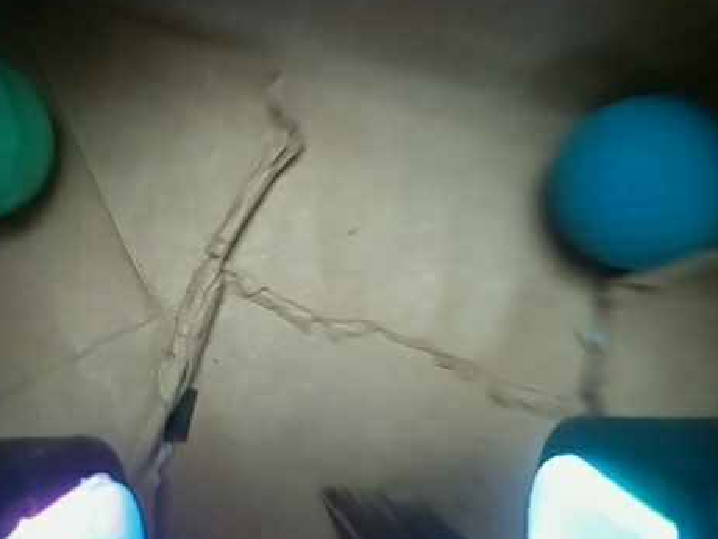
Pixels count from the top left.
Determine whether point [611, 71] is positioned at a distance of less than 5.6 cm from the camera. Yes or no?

no

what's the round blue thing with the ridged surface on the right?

A textured ball

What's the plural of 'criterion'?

Criteria

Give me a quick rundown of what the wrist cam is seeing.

The camera looks down at a creased, torn brown surface that looks like cardboard or paper. A blue ball sits on the right and a green one is partly cut off at the left edge. Two dark gripper fingers with bright glowing patches show in the bottom corners.

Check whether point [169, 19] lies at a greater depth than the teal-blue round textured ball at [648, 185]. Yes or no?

yes

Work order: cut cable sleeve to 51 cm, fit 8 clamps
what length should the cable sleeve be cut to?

51 cm

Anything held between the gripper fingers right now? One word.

Nothing

